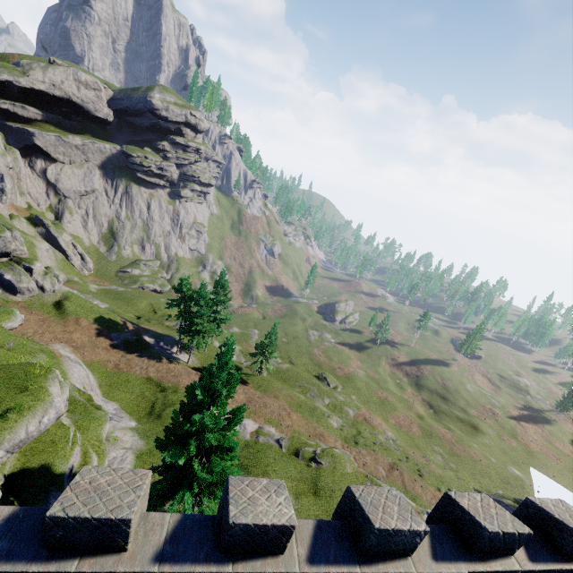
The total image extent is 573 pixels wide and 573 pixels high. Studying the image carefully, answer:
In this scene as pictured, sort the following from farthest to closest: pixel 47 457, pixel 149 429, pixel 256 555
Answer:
pixel 149 429
pixel 47 457
pixel 256 555

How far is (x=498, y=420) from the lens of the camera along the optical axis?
2499 inches

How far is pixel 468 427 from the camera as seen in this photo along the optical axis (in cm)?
5953

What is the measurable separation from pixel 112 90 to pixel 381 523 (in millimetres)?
93891

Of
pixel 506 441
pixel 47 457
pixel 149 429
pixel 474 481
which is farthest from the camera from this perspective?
pixel 506 441

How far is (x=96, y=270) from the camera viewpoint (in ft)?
209

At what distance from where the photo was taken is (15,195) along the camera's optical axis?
54.5 m

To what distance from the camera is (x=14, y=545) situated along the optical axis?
494 cm

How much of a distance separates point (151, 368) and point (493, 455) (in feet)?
198

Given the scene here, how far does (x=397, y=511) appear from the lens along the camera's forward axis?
21.3 feet

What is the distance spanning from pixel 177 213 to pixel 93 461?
71.6m

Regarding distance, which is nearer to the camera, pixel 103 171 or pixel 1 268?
pixel 1 268

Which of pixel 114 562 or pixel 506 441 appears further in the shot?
pixel 506 441

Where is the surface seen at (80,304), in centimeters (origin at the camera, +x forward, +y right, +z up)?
(3866, -2784, -248)

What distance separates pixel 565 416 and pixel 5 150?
14094 centimetres

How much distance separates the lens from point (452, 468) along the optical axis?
4519cm

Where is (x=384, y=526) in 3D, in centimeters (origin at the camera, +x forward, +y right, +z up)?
(595, 204, -499)

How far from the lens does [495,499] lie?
38531 millimetres

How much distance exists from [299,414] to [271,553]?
122 feet

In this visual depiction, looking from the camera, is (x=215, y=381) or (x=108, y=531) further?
(x=215, y=381)

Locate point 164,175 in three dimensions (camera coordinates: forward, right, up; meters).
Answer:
(75.56, -32.23, 29.16)

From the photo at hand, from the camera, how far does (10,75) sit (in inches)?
2128

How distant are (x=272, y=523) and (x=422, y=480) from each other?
42.2 m
